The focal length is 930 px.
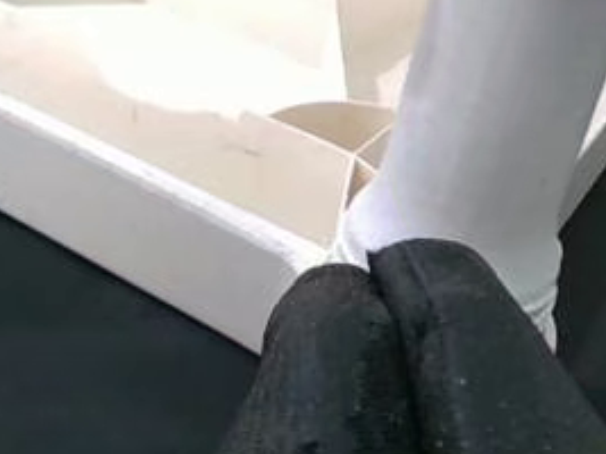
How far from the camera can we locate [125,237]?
219 millimetres

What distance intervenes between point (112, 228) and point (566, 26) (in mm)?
121

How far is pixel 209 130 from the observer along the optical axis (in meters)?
0.237

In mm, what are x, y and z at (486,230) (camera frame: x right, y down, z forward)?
(33, 0, 167)

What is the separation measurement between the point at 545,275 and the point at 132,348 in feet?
0.289

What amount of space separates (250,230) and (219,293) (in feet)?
0.065

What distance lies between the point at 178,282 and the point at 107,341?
0.066 ft

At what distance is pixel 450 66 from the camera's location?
0.152 metres

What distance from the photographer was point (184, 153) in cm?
24.3

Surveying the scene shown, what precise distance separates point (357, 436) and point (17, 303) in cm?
16.3

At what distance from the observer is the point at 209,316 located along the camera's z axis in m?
0.207

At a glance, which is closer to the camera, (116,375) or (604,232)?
(116,375)

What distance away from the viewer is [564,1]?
13.7 centimetres

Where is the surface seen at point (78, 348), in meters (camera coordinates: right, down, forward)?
(-0.048, 0.026, 0.202)

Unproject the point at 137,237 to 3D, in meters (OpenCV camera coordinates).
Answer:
(-0.038, 0.002, 0.216)

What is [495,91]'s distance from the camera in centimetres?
15.0

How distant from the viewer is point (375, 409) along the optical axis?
0.222ft

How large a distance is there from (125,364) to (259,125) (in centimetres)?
6.7

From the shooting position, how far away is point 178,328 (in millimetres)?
210
